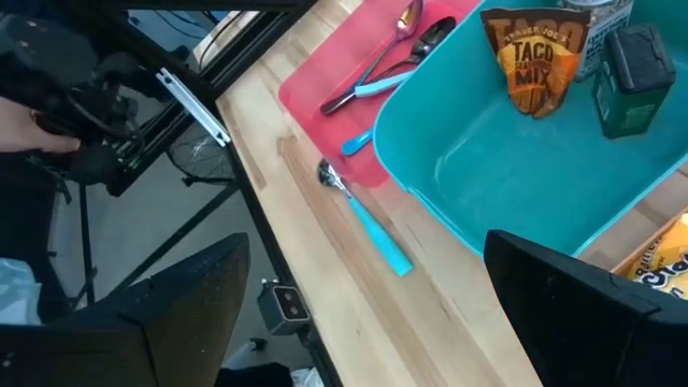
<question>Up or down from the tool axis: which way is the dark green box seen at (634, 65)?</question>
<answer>up</answer>
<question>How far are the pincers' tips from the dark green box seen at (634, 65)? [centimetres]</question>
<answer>roughly 27.6 centimeters</answer>
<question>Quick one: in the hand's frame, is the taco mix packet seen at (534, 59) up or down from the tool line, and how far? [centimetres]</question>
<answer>up 5.7 centimeters</answer>
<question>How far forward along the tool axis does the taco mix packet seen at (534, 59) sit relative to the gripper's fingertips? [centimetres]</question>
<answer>roughly 23.3 centimeters</answer>
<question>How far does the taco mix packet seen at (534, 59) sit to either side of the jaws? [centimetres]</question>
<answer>right 15.9 centimeters</answer>
